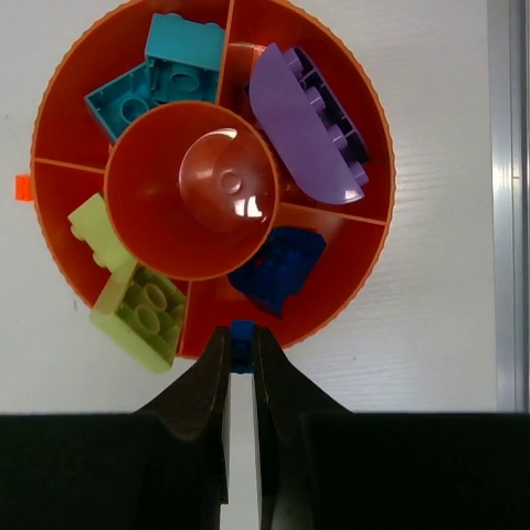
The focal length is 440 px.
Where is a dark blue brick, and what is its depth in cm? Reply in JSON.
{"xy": [275, 271], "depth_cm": 21.2}
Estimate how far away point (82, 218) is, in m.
0.192
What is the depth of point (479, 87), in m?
0.237
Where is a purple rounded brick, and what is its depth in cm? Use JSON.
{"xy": [314, 123], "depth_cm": 15.6}
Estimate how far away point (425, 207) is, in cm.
25.6
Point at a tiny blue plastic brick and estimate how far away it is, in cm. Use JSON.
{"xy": [240, 337], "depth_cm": 12.8}
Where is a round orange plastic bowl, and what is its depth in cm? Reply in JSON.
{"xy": [166, 226], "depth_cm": 18.5}
